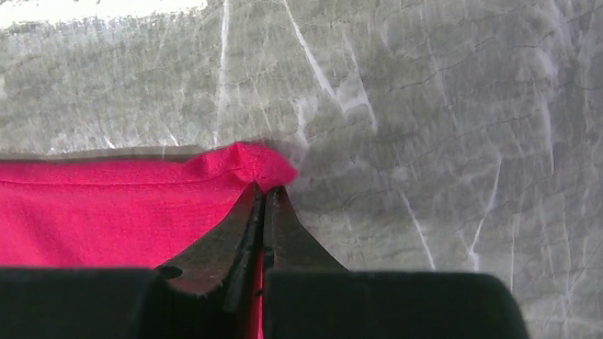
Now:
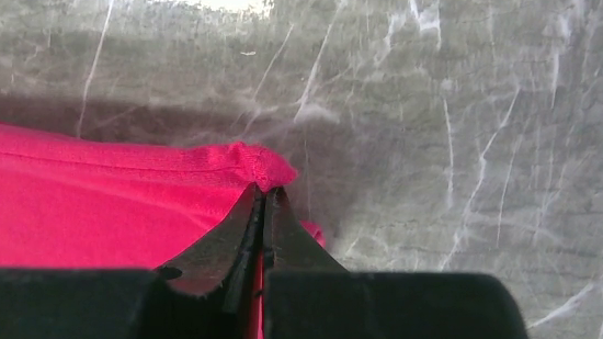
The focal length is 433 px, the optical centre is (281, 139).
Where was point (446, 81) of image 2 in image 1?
[398, 170]
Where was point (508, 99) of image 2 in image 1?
[489, 174]
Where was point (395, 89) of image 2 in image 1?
[331, 195]
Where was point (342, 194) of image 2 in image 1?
hidden
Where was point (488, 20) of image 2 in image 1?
[435, 78]
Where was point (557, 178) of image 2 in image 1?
[579, 255]
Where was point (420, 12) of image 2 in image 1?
[335, 89]
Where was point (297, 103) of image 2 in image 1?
hidden
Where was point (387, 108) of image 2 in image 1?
[328, 219]
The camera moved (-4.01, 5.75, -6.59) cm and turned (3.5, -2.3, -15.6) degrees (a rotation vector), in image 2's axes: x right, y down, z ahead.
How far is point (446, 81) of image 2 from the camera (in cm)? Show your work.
Match in image 1: (398, 170)
Lens distortion: small
Corrected for the turn = (398, 170) rotated by (-3.5, 2.3, 15.6) degrees = (401, 230)
Disparity in y = 230 − 81 = 149 px
Pixels from centre = 230 − 139 = 91 px
Depth = (focal length × move down − pixels from centre × move ahead) ÷ disparity = (433 × 5.75 − 91 × (-6.59)) ÷ 149 = (2489.75 − (-599.69)) ÷ 149 = 3089.44 ÷ 149 = 20.7 cm
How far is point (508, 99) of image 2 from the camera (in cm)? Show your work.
Match in image 1: (489, 174)
Lens distortion: small
Corrected for the turn = (489, 174) rotated by (-3.5, 2.3, 15.6) degrees = (492, 260)
Disparity in y = 260 − 99 = 161 px
Pixels from centre = 260 − 139 = 121 px
Depth = (focal length × move down − pixels from centre × move ahead) ÷ disparity = (433 × 5.75 − 121 × (-6.59)) ÷ 161 = (2489.75 − (-797.39)) ÷ 161 = 3287.14 ÷ 161 = 20.4 cm
